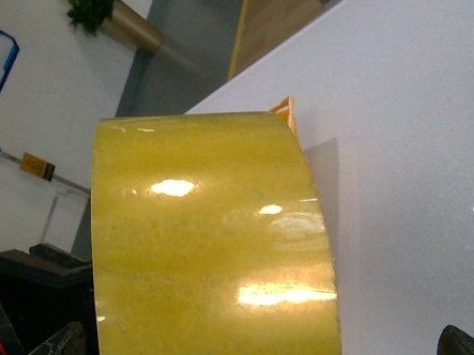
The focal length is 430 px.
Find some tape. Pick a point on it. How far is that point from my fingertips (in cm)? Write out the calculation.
Where the fingertips would meet: pixel (260, 336), depth ≈ 10.0 cm
Tape: pixel (216, 284), depth ≈ 8.6 cm
Ahead = object depth - fingertip depth = 8.6 - 10.0 = -1.4 cm
Right of the fingertips ≈ -1.0 cm
Down from the fingertips ≈ -1.4 cm
Total distance = sqrt(ahead^2 + right^2 + down^2) = sqrt((-1.4)^2 + (-1.0)^2 + (-1.4)^2) = 2.2 cm
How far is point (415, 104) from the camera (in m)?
0.443
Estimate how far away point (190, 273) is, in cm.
8.6
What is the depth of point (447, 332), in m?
0.096
